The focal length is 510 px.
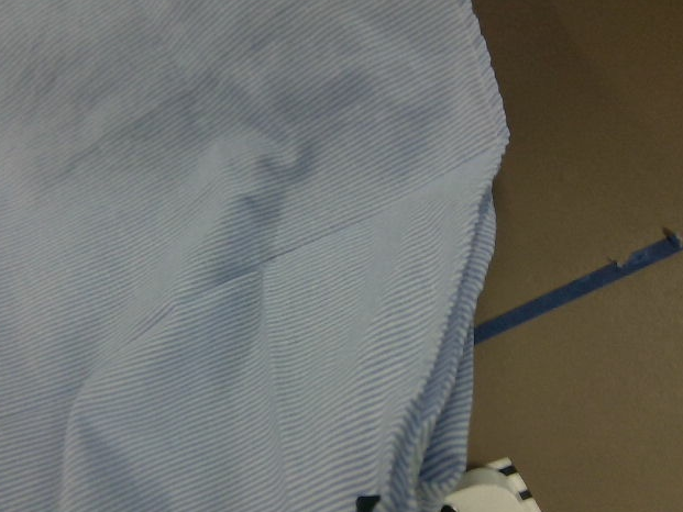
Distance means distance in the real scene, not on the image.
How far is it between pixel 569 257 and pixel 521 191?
0.04m

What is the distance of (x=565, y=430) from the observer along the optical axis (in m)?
0.30

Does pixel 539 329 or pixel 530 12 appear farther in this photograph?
pixel 539 329

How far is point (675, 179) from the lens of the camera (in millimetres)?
256

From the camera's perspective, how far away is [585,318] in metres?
0.28

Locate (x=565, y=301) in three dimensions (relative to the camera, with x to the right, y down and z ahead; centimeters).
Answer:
(12.4, 2.5, 28.1)

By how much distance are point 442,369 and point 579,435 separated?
0.17 meters

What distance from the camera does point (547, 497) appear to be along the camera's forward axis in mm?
313

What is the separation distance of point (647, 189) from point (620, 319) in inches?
2.80

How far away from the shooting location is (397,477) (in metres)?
0.16

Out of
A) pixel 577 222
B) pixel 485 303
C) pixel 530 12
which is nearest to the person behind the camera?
pixel 530 12

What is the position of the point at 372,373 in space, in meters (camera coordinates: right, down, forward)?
(0.012, 0.044, 0.191)

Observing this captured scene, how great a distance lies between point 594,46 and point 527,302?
5.31 inches

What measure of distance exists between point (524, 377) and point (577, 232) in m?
0.09

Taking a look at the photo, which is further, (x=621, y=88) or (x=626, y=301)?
(x=626, y=301)

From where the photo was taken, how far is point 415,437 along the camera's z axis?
6.60 inches

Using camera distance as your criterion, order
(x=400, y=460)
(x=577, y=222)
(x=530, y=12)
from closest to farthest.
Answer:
(x=400, y=460) < (x=530, y=12) < (x=577, y=222)

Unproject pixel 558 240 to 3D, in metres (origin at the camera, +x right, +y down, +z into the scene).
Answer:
(0.116, -0.009, 0.272)

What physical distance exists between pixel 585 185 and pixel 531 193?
0.088 feet

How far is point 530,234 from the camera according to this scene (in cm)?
27.4

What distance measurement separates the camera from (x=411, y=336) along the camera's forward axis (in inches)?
7.69

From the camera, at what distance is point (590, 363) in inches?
11.31

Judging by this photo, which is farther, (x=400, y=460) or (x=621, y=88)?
(x=621, y=88)
